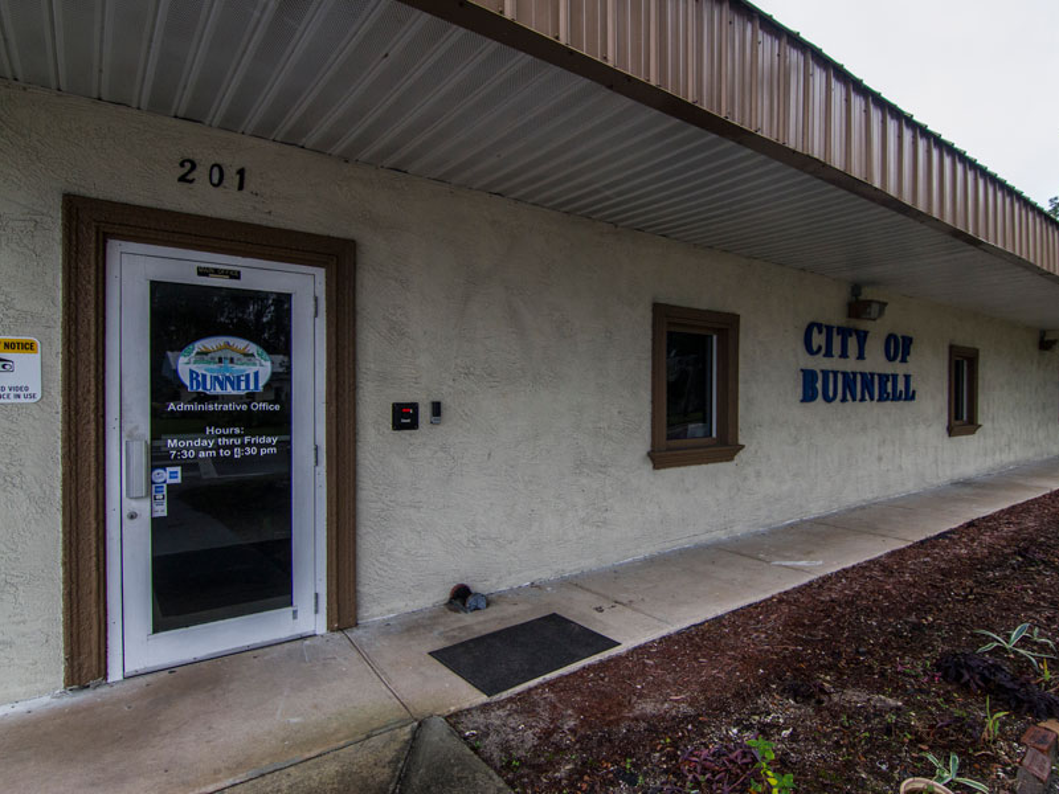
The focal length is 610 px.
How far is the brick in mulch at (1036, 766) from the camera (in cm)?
240.2
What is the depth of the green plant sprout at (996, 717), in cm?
265.8
